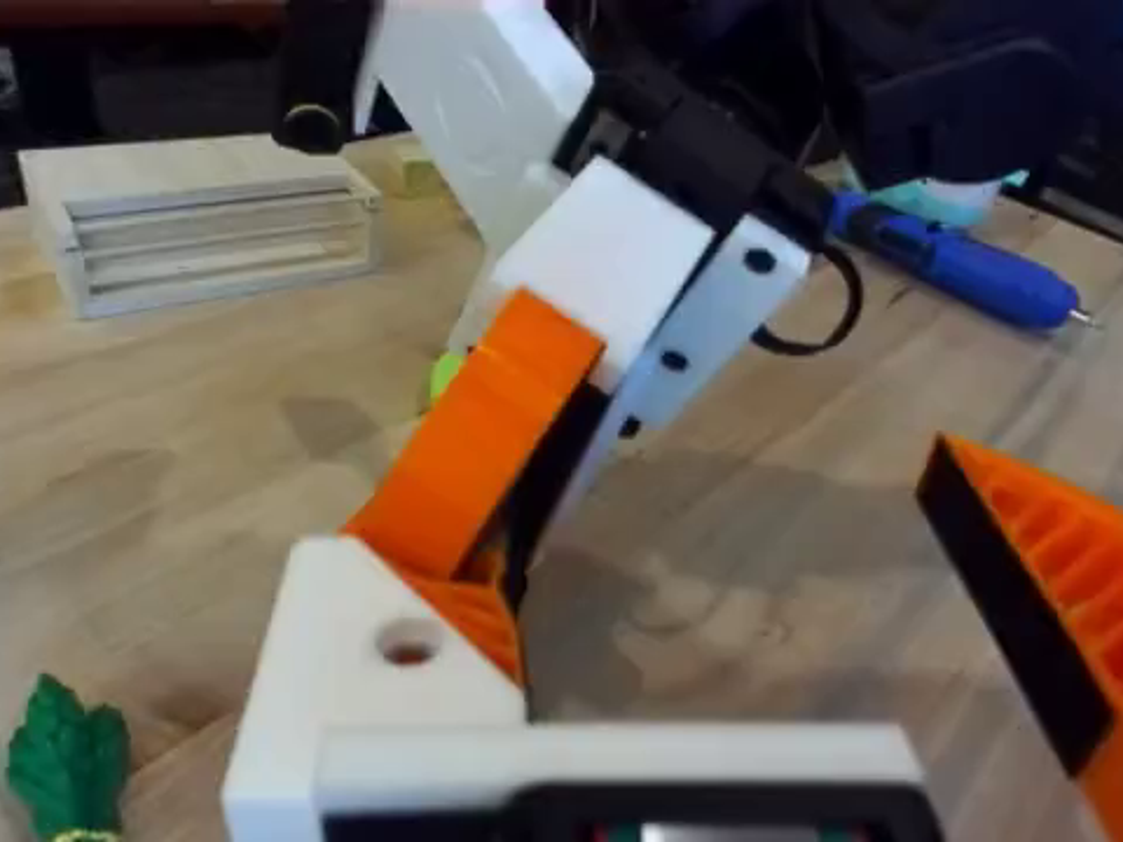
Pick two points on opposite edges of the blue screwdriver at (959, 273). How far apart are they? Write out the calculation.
Actual span ≈ 4.1 cm
Endpoints: (951, 293), (973, 242)
Span in the image = √((973 - 951)² + (293 - 242)²) = 56 px
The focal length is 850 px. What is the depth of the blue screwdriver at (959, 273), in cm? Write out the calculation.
Distance = focal length · actual span / span in the image = 850 · 4.1 / 56 = 62.2 cm
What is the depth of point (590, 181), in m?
0.180
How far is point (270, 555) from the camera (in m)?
0.362
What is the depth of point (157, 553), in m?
0.354
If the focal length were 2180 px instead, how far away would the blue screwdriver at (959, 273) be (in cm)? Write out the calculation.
Distance = focal length · actual span / span in the image = 2180 · 4.1 / 56 = 159.6 cm
